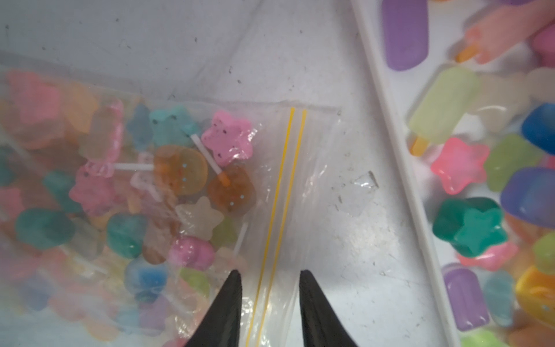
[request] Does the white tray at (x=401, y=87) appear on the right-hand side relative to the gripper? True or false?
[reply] True.
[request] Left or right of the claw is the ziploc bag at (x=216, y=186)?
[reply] Left.
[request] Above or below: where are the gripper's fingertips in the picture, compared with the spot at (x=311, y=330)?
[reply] Above.
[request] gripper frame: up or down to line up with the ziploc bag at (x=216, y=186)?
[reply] Up.
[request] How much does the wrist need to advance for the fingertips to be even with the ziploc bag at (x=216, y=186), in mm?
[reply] 16 millimetres.
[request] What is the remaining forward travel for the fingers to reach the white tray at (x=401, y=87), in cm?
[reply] 2.5 centimetres.
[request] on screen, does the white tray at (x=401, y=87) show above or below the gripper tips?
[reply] Above.
